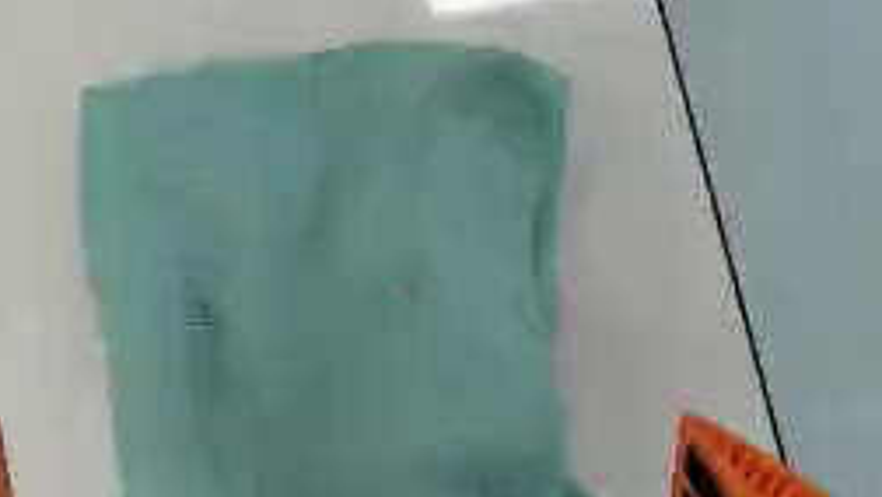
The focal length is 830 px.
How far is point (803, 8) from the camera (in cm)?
110.5
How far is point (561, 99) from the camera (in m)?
0.29
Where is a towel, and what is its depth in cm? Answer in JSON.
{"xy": [334, 397], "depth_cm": 27.4}
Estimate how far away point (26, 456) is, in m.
0.30
